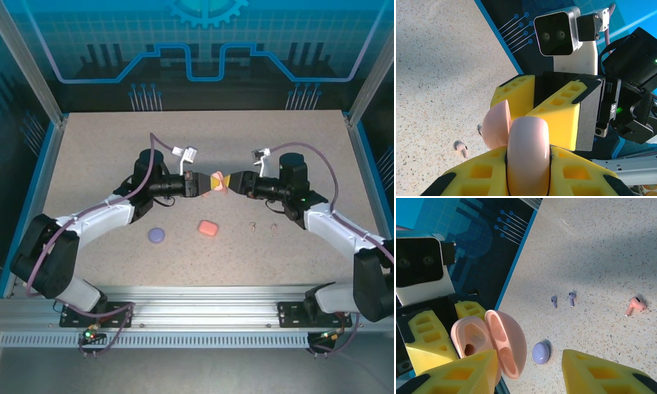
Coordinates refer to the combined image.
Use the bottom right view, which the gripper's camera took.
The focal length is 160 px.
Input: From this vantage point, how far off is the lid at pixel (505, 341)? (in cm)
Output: 10.0 cm from the camera.
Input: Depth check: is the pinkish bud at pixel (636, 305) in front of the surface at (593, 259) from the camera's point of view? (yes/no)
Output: yes
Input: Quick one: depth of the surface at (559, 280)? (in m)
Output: Its depth is about 0.418 m.
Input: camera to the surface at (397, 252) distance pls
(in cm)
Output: Roughly 12.4 cm.
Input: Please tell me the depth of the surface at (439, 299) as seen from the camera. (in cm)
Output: Its depth is about 16.0 cm.
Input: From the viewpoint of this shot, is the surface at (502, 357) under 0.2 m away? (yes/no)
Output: yes
